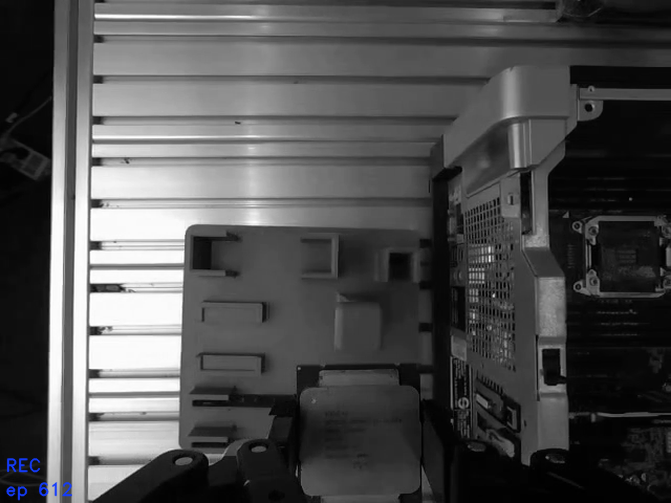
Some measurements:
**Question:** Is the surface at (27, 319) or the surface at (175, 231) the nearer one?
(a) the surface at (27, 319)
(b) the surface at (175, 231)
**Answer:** (b)

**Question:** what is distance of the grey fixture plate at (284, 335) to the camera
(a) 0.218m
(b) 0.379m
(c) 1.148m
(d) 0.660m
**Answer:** (b)

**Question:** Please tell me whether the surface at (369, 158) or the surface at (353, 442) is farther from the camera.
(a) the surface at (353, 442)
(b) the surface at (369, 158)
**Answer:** (b)

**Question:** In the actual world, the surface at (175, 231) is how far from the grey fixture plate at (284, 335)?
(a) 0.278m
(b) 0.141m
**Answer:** (b)

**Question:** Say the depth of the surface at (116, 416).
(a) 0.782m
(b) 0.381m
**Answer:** (b)

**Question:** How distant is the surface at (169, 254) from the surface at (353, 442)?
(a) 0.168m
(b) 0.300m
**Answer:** (b)

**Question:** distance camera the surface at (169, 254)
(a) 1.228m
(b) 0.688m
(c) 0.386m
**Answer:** (c)

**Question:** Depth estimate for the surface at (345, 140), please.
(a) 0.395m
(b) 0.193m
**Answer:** (a)

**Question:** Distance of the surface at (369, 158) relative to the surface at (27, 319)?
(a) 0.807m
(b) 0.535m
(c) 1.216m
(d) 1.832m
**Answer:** (c)

